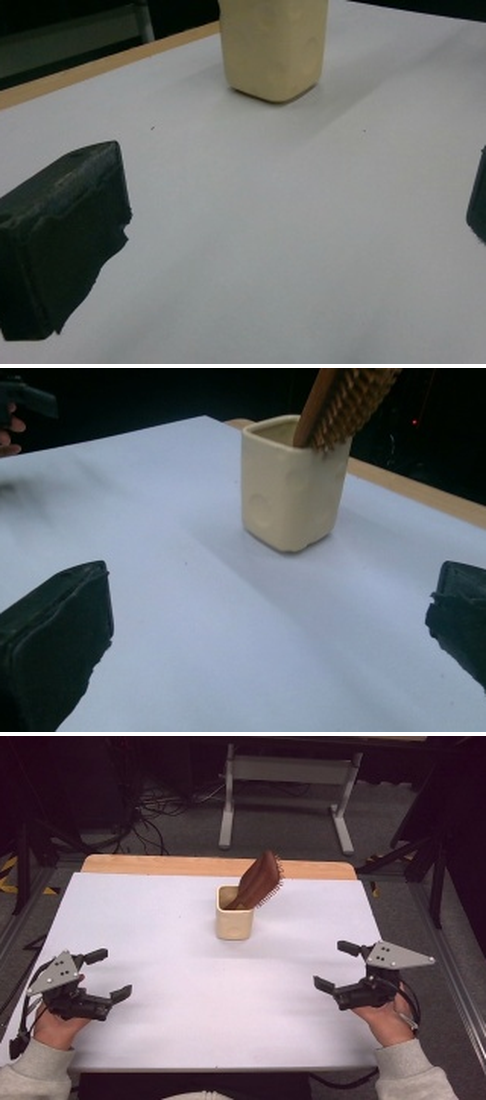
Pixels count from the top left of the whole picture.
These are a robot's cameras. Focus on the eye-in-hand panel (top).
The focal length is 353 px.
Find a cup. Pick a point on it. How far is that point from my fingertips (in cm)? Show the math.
Where the fingertips would meet: pixel (305, 189), depth ~ 11.2 cm
Cup: pixel (274, 31), depth ~ 29.3 cm
Ahead = object depth - fingertip depth = 29.3 - 11.2 = 18.1 cm
Right of the fingertips ~ -0.9 cm
Down from the fingertips ~ -12.0 cm
Distance = sqrt(ahead**2 + right**2 + down**2) = sqrt(18.1**2 + (-0.9)**2 + (-12.0)**2) = 21.7 cm
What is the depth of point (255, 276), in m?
0.19
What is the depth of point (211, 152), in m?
0.28
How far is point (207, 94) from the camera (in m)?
0.36
